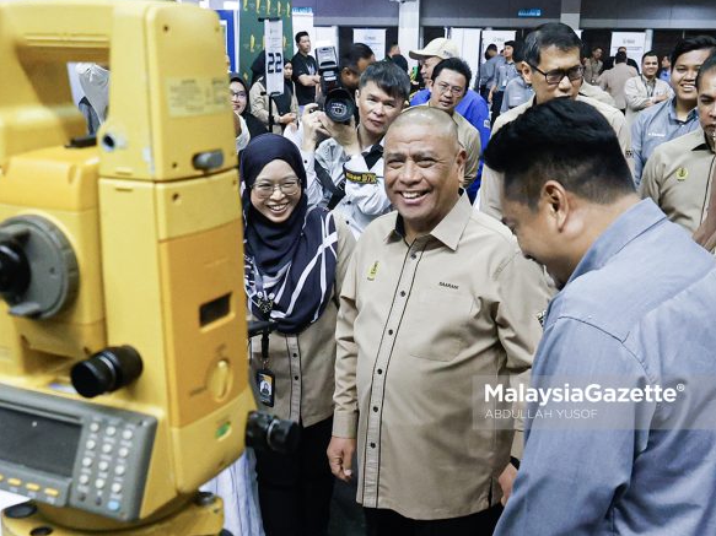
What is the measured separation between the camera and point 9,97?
0.96m

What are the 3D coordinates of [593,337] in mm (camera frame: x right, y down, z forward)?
(351, 104, 1072)

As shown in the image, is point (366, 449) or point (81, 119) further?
point (366, 449)

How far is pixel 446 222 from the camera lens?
1.87 meters

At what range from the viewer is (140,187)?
0.85 meters

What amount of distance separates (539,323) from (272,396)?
0.84 m

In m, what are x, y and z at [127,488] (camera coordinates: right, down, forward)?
(-0.27, 0.26, 0.86)

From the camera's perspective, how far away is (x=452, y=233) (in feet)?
6.10

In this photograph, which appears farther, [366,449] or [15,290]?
[366,449]

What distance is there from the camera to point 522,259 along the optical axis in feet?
5.93

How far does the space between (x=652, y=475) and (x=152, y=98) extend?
92 centimetres

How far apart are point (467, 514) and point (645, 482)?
32.5 inches

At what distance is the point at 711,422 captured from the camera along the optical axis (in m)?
1.12

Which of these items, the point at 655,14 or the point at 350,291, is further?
the point at 655,14

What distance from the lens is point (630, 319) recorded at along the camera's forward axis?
1071 mm

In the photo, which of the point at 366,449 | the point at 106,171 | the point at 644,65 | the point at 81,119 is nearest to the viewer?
the point at 106,171

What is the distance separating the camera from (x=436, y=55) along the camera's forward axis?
5704 millimetres

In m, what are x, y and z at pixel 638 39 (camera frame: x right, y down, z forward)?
(4.96, -4.04, 12.76)

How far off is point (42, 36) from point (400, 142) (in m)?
1.12

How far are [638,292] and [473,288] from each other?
0.71m

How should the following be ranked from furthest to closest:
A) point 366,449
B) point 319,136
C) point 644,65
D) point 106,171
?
point 644,65
point 319,136
point 366,449
point 106,171

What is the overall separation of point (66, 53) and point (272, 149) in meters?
1.23

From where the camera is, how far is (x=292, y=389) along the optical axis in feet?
7.19
